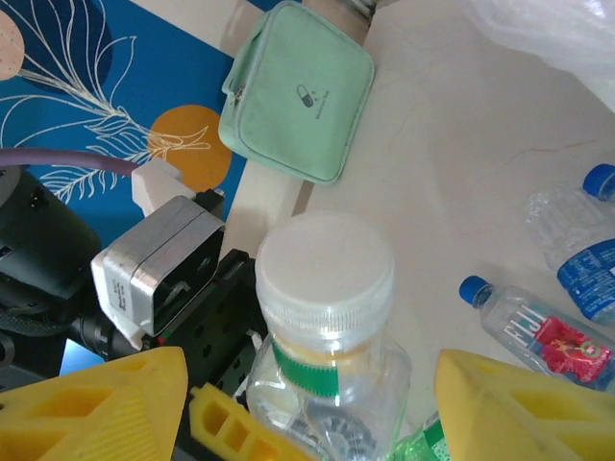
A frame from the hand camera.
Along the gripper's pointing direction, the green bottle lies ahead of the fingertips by 17.1 cm.
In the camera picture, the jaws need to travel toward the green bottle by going down.
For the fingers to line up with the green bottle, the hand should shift 11.8 cm to the right.
